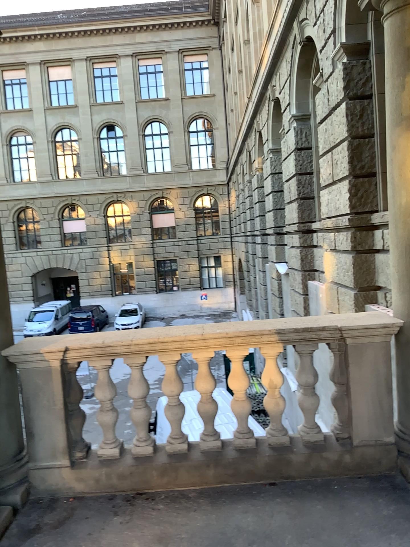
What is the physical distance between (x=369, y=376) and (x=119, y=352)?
1614 mm

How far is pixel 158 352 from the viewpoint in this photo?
2.94 meters

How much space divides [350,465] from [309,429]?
1.07ft

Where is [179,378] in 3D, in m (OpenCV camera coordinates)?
(-0.16, 0.73, 2.97)

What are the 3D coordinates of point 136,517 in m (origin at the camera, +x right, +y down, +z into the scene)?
(-0.39, 1.46, 2.64)

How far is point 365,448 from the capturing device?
292 centimetres

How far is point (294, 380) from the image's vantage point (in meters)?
2.98

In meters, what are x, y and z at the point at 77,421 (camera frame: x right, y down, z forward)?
(-0.85, 1.02, 3.02)

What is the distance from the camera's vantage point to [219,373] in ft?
9.74

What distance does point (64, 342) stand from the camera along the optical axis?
2953 mm

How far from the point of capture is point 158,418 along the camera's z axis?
3006 mm

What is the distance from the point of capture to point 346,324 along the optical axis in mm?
2838

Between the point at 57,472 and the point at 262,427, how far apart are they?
4.48ft

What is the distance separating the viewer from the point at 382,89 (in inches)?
118

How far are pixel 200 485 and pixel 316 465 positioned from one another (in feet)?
2.46

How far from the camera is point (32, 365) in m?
2.89

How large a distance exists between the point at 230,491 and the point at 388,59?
9.51 feet

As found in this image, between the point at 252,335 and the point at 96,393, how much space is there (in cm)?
111
